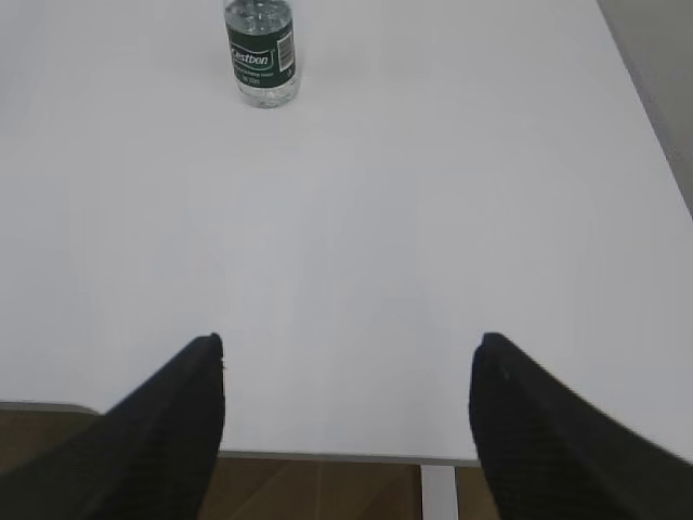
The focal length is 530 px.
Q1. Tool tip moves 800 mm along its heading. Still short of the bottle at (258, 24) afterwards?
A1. No.

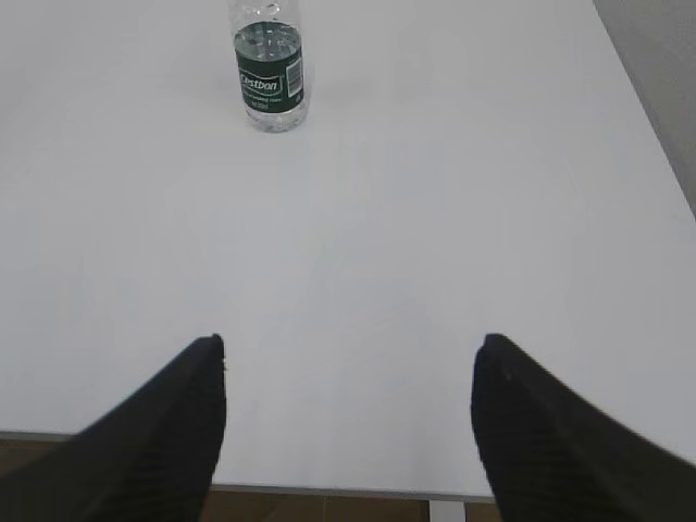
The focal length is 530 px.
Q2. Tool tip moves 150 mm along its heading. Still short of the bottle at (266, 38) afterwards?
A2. Yes.

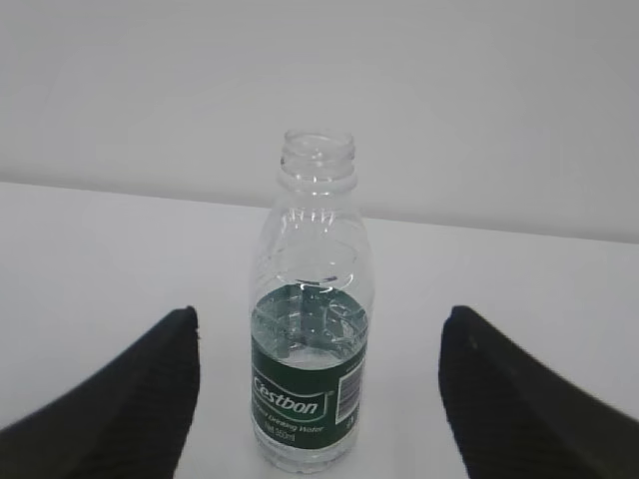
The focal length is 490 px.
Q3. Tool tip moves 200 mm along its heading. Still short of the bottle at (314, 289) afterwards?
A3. No.

